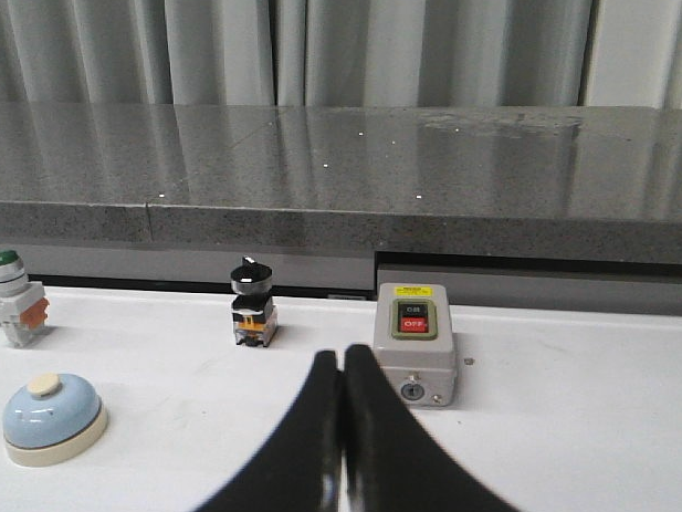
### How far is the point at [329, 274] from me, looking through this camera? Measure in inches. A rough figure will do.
about 22 in

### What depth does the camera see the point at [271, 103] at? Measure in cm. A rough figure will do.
about 111 cm

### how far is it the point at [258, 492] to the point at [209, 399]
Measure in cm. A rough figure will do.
about 37 cm

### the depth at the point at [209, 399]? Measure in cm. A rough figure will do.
about 41 cm

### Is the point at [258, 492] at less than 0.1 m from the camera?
yes

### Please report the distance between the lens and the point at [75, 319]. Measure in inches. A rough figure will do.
about 20 in

